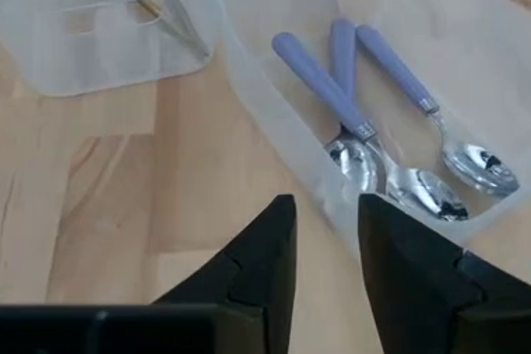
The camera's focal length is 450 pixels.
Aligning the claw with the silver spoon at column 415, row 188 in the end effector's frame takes 5.8 cm to the right and 6.3 cm down.
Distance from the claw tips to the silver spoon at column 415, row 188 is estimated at 15.7 cm.
